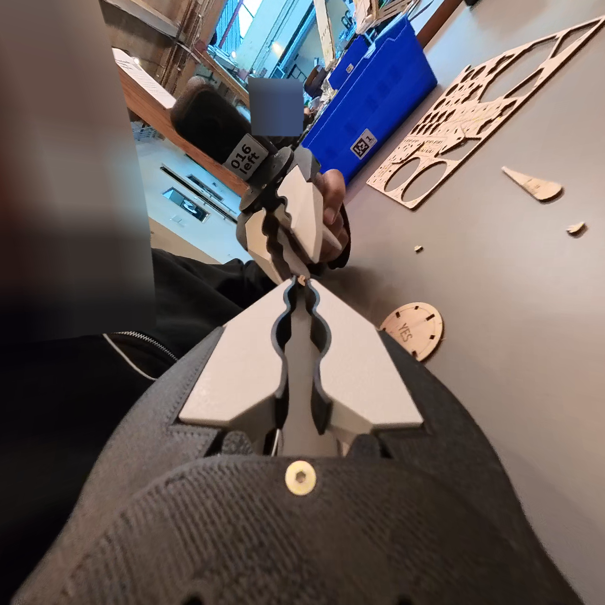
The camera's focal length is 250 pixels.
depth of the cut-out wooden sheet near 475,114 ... 0.268 m
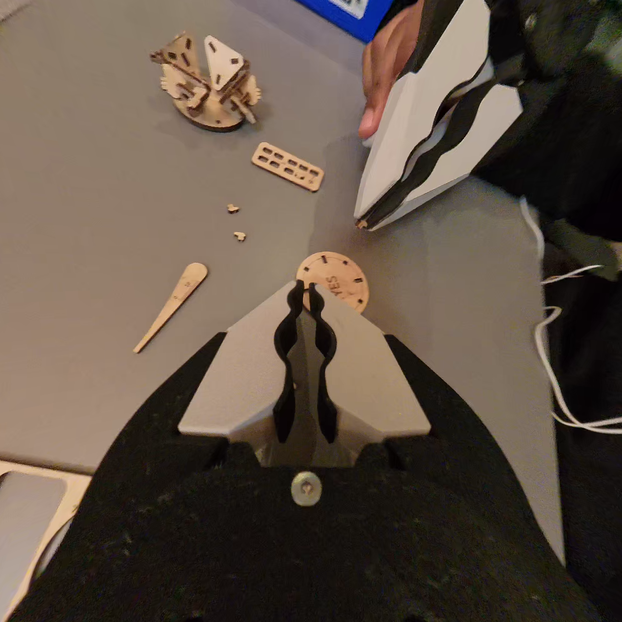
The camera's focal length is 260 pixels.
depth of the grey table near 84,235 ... 0.147 m
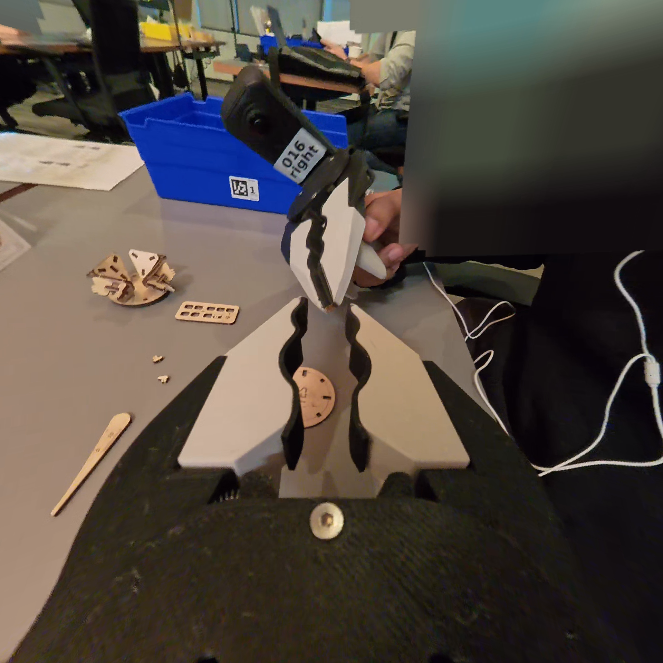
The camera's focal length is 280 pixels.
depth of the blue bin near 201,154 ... 0.370 m
